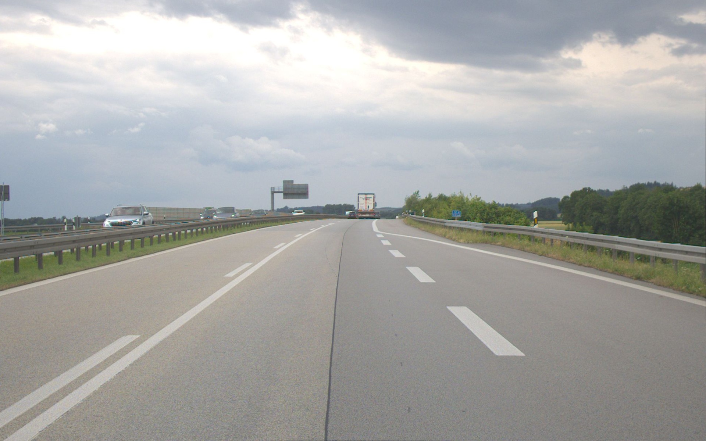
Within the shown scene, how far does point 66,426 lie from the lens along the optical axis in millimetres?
8557

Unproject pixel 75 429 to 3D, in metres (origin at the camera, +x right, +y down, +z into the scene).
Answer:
(-1.84, 1.42, 8.42)

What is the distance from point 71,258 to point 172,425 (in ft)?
71.1

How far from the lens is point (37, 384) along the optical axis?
10438 mm

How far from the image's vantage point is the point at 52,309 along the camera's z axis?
17591 mm

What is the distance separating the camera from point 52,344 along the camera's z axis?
1332 cm

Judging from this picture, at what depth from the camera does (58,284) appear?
75.2 feet

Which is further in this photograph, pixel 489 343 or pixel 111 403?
pixel 489 343

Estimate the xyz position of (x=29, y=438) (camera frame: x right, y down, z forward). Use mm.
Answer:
(-2059, 1420, 8087)

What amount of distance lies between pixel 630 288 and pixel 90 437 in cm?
1599

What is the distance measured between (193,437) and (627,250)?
25.0 m

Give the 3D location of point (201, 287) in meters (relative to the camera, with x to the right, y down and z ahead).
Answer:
(-2.61, 1.25, 22.04)

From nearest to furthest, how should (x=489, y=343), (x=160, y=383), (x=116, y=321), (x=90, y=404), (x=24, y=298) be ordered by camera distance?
(x=90, y=404) < (x=160, y=383) < (x=489, y=343) < (x=116, y=321) < (x=24, y=298)

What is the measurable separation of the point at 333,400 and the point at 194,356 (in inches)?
120

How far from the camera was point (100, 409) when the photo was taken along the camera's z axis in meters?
9.20

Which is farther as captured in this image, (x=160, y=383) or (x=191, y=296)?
(x=191, y=296)

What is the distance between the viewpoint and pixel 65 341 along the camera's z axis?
44.5 feet

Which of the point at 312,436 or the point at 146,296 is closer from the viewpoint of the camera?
the point at 312,436

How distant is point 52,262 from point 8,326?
12.8 metres

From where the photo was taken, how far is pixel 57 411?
9.07 m

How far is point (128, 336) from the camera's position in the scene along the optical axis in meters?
14.2

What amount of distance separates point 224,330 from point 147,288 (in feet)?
23.5

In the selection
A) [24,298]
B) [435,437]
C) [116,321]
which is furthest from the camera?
[24,298]
